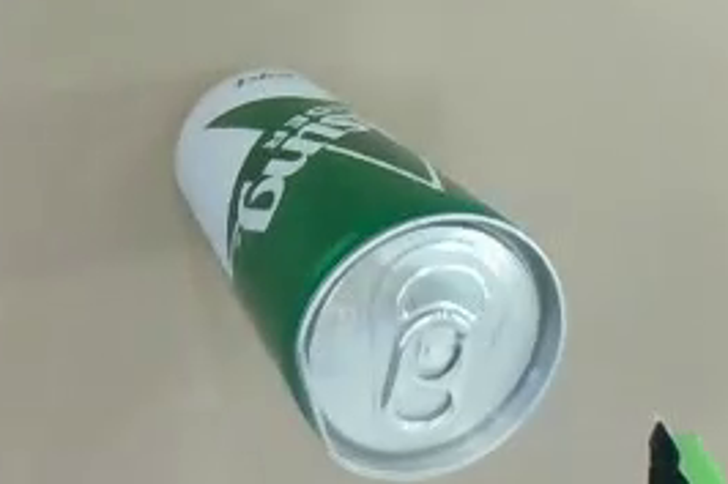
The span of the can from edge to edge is 1.8 in.
